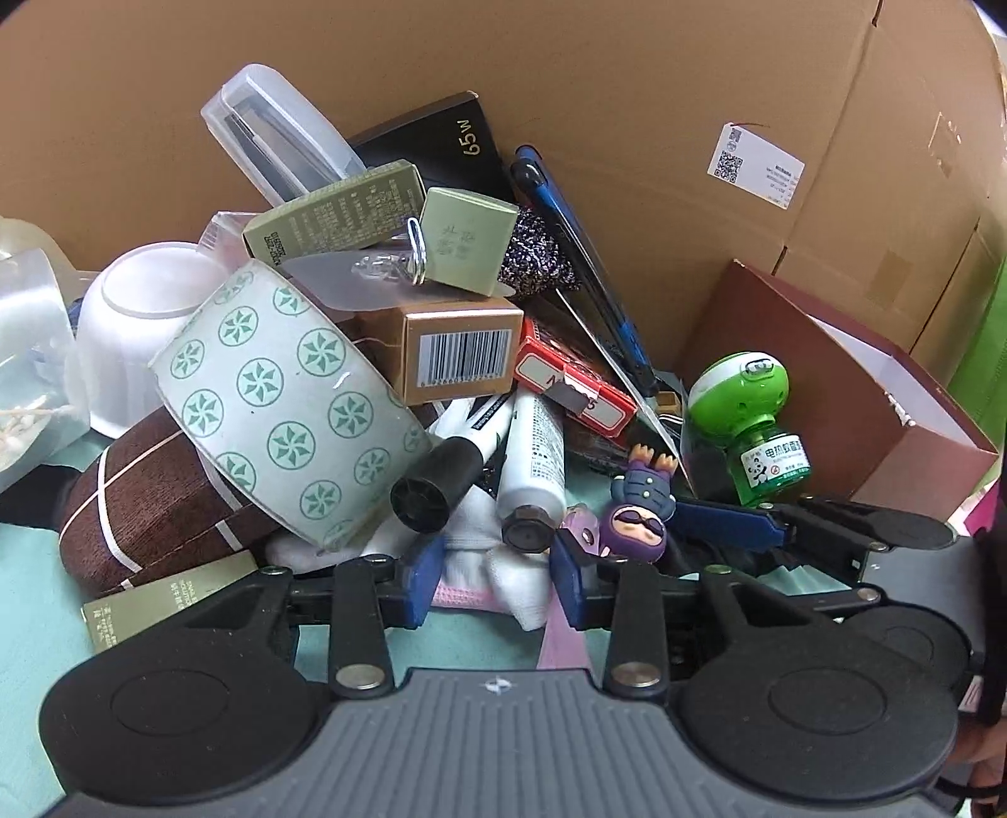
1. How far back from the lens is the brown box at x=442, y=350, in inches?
4.3
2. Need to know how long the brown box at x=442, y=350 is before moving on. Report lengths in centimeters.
3.6
